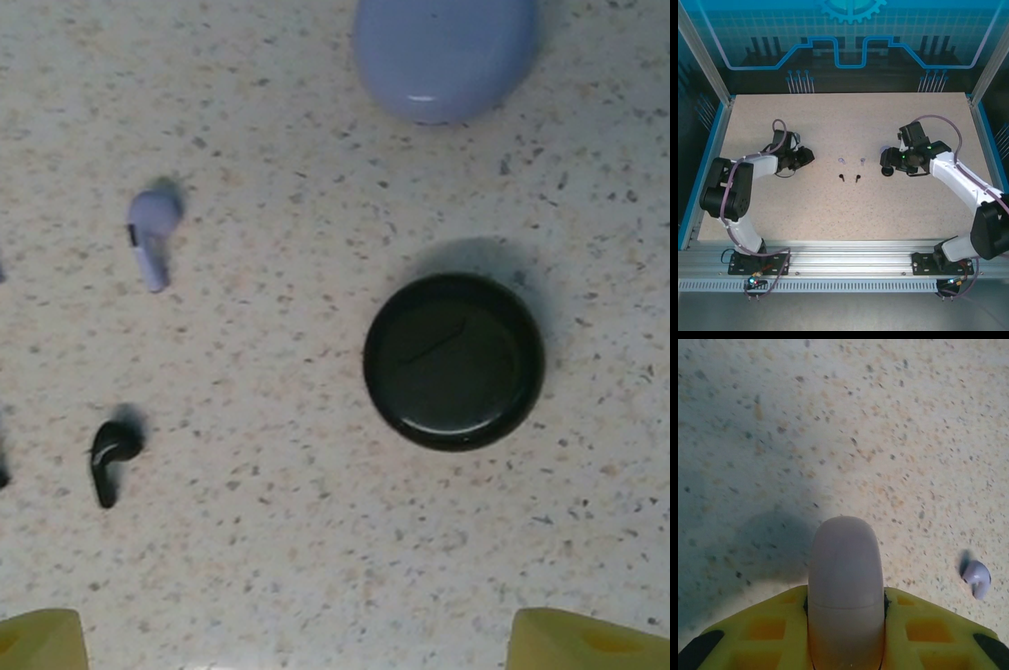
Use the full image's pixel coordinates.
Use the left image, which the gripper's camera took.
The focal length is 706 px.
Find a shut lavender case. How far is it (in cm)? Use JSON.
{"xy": [445, 26], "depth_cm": 18.1}
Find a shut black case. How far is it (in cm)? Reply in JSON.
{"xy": [452, 359], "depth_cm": 18.7}
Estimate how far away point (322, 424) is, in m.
0.221
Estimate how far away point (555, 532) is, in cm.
19.7
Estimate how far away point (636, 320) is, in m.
0.186
